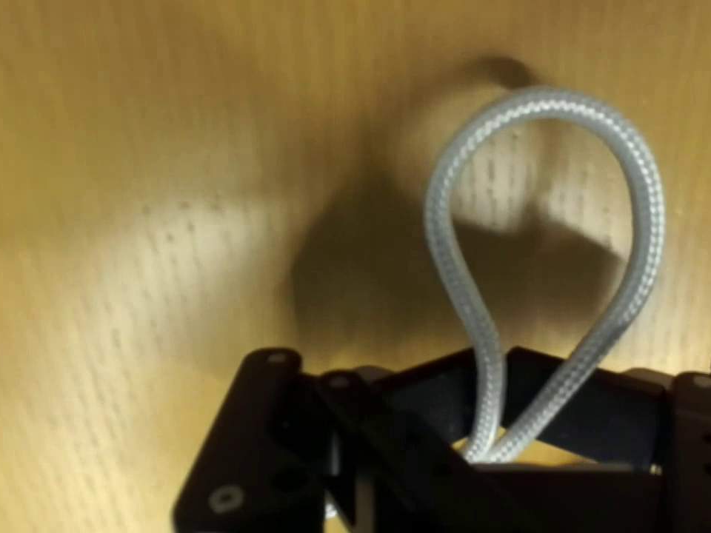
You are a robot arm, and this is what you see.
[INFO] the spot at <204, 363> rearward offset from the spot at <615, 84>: 2.4 cm.
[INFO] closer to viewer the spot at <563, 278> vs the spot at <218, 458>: The spot at <218, 458>.
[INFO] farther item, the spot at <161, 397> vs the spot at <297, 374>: The spot at <161, 397>.
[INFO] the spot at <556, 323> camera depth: 15.6 cm.
